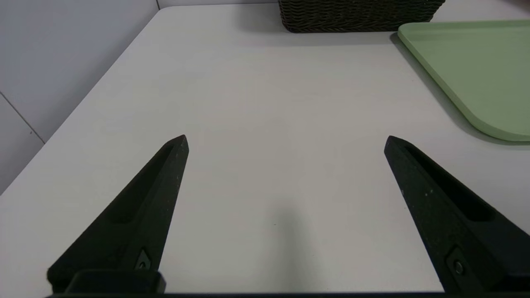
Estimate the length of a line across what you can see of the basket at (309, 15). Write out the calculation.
True span ≈ 23.8 cm
Opposite edges: (281, 16), (432, 16)
Span in the image = 432 − 281 = 151 px
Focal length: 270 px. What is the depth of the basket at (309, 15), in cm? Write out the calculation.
Distance from the camera = focal length × true span ÷ span in the image = 270 × 23.8 ÷ 151 = 42.6 cm
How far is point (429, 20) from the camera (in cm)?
42.4
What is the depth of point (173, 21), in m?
0.491
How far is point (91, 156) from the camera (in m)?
0.249
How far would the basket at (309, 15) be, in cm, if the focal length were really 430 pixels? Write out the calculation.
Distance from the camera = focal length × true span ÷ span in the image = 430 × 23.8 ÷ 151 = 67.8 cm
